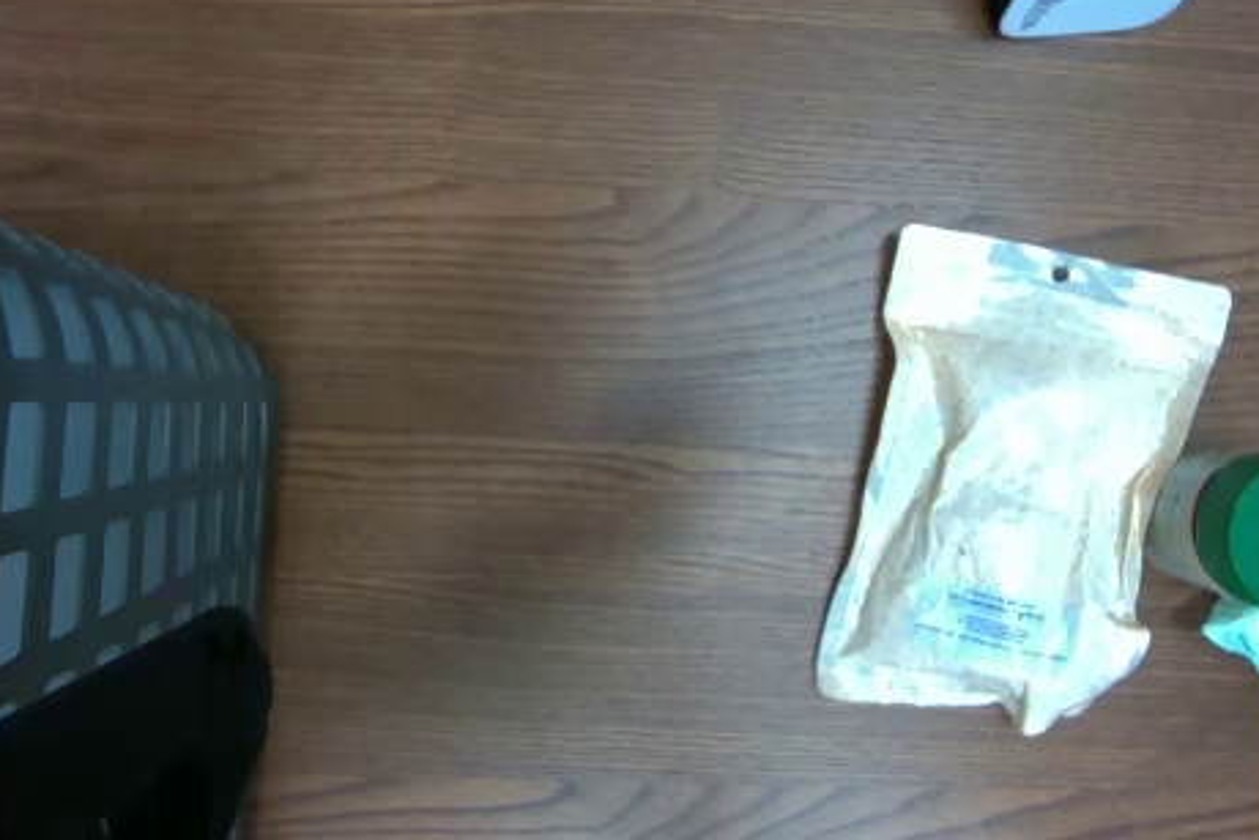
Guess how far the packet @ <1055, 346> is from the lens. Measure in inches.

16

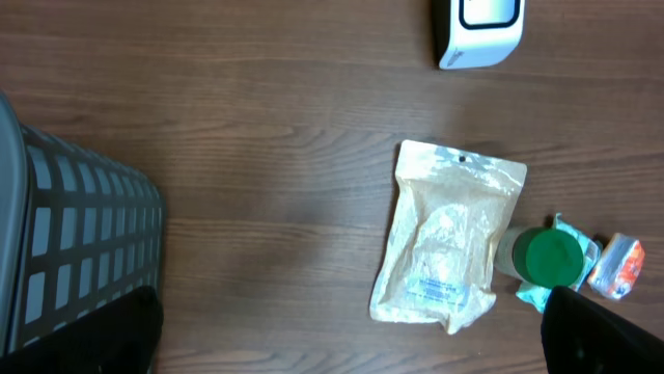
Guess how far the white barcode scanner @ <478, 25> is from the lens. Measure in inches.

15

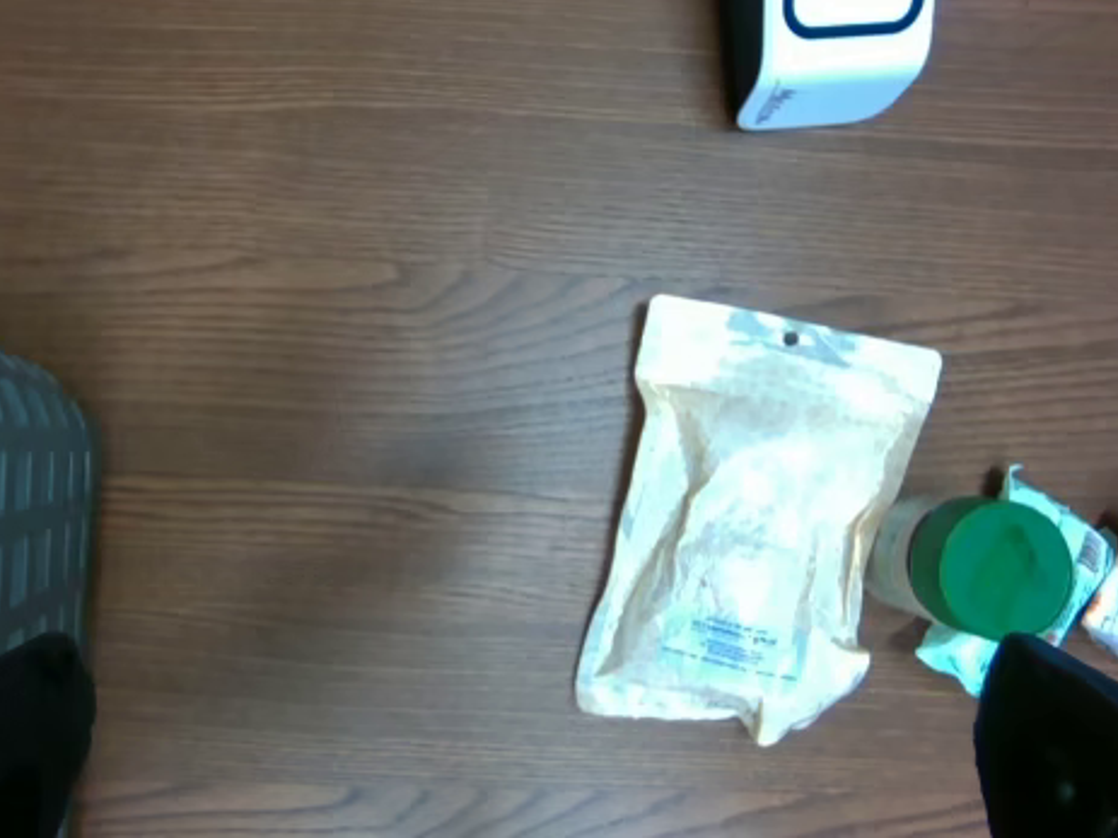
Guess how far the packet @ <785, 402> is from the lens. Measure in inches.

17

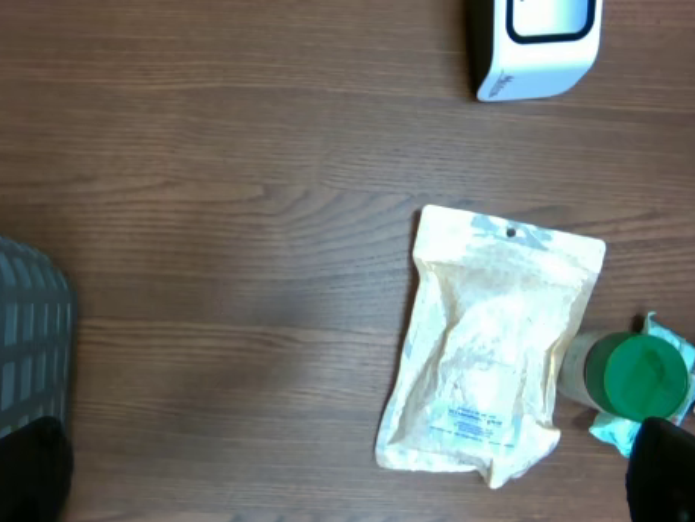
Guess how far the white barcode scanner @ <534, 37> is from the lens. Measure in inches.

15

